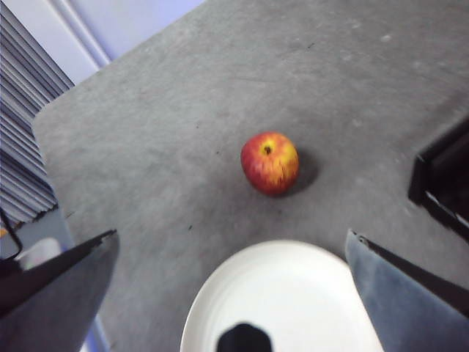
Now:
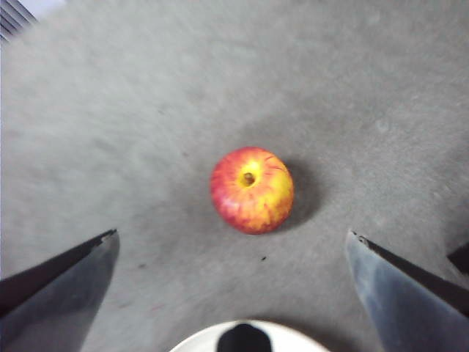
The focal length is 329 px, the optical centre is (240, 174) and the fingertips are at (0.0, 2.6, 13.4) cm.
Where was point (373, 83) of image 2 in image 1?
[349, 97]
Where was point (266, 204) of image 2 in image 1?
[280, 163]
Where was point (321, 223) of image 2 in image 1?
[319, 186]
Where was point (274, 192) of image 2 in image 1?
[285, 155]
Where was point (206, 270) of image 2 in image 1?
[238, 224]
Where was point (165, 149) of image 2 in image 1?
[202, 150]
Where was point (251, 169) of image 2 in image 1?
[269, 144]
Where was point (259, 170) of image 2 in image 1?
[274, 144]
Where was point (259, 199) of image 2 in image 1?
[275, 159]
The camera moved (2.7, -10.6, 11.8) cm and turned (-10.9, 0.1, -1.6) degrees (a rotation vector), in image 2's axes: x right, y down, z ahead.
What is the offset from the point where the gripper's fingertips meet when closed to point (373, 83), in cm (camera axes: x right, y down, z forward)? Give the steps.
Match in image 1: (349, 97)
Lens distortion: small
Without the rotation = (349, 97) rotated by (10.9, -0.1, 1.6) degrees = (359, 30)
Disparity in y = 30 − 83 = -53 px
Pixels from centre = 30 − 174 = -144 px
Depth = (focal length × move down − pixels from centre × move ahead) ÷ disparity = (329 × (-10.6) − (-144) × 11.8) ÷ (-53) = (-3487.4 − (-1699.2)) ÷ (-53) = -1788.2 ÷ (-53) = 33.7 cm
Right of the camera ≈ 13.5 cm
Down from the camera ≈ -9.3 cm
From the fingertips = (right, down, depth) − fingertips = (13.5, -9.3, 33.7) − (0.0, 2.6, 13.4) = (13.5, -11.9, 20.3) cm
Would the fingertips close on that exact spot? no
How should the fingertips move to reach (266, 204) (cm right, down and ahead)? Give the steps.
Match in image 1: (280, 163)
Lens distortion: small
Without the rotation = (280, 163) rotated by (10.9, -0.1, 1.6) degrees = (282, 100)
Disparity in y = 100 − 204 = -104 px
Pixels from centre = 100 − 174 = -74 px
Depth = (focal length × move down − pixels from centre × move ahead) ÷ disparity = (329 × (-10.6) − (-74) × 11.8) ÷ (-104) = (-3487.4 − (-873.2)) ÷ (-104) = -2614.2 ÷ (-104) = 25.1 cm
Right of the camera = (x − centre x) × depth ÷ focal length = (266 − 240) × 25.1 ÷ 329 = 2.0 cm
Down from the camera = (y − centre y) × depth ÷ focal length = (204 − 174) × 25.1 ÷ 329 = 2.3 cm
From the fingertips = (right, down, depth) − fingertips = (2.0, 2.3, 25.1) − (0.0, 2.6, 13.4) = (2.0, -0.3, 11.7) cm
Would the fingertips close on that exact spot? no
